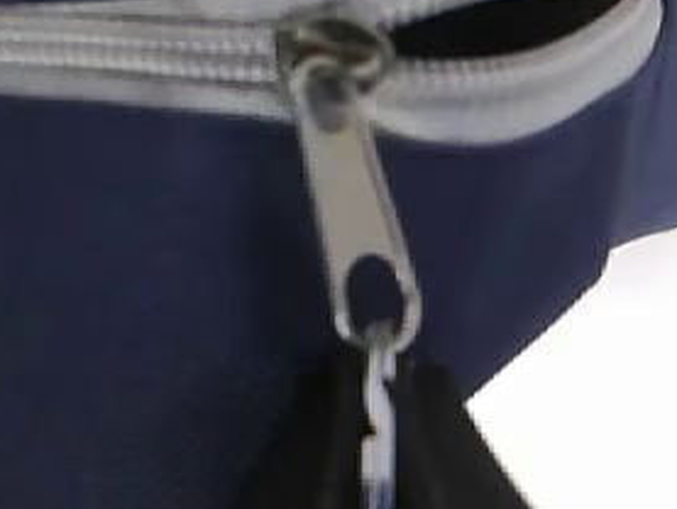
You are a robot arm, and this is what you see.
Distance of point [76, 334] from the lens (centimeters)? roughly 12.4cm
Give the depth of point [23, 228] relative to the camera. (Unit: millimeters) roughly 124mm
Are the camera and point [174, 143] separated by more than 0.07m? yes
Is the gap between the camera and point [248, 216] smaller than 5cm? no
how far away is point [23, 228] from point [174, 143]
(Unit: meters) roughly 0.018m
